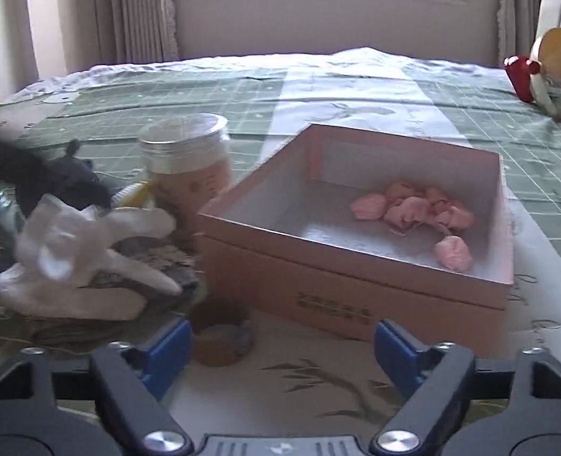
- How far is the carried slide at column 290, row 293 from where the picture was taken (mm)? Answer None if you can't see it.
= None
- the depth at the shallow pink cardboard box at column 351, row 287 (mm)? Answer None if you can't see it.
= 219
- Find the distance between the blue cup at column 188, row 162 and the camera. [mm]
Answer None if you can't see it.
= None
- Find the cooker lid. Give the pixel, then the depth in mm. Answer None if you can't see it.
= None
